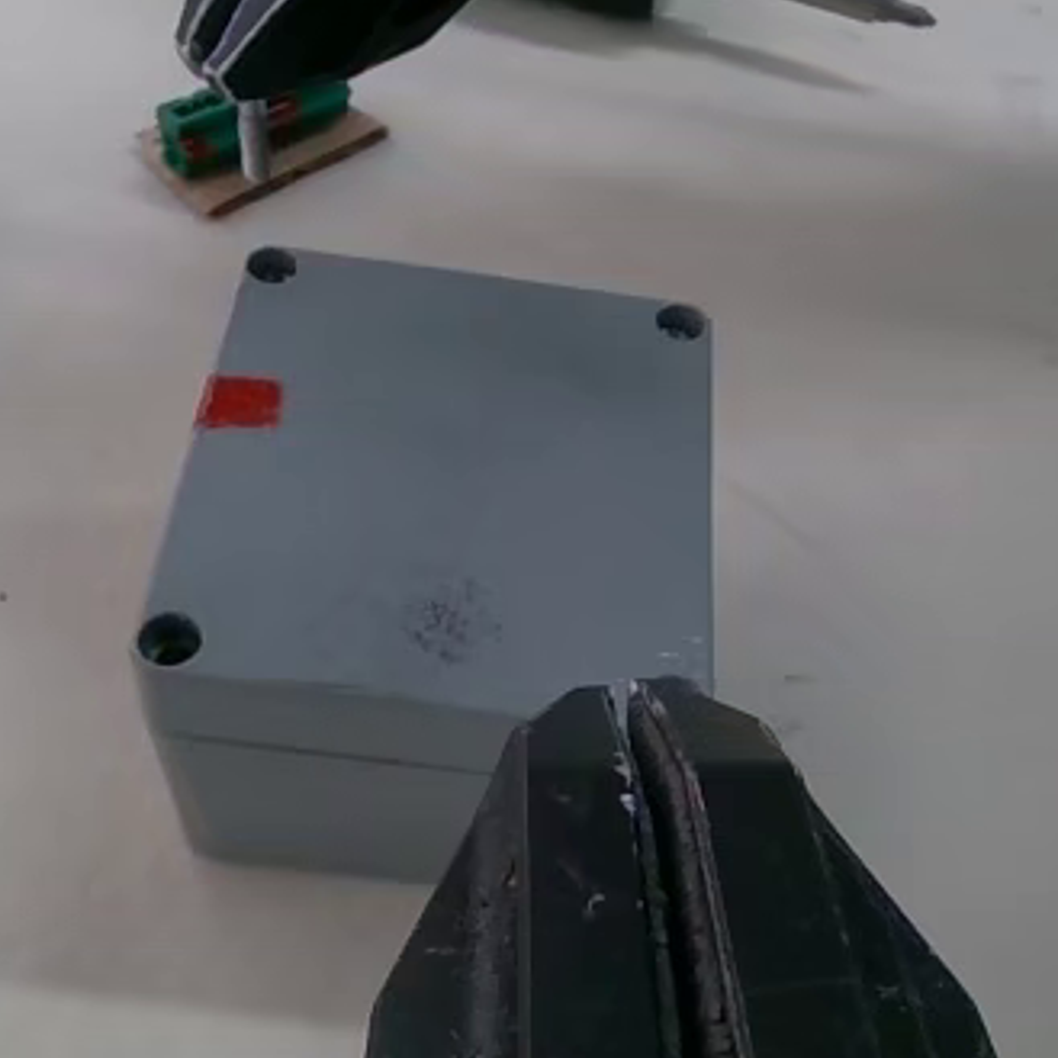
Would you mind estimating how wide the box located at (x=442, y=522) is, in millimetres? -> 68
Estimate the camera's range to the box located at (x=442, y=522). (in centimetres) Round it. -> 16
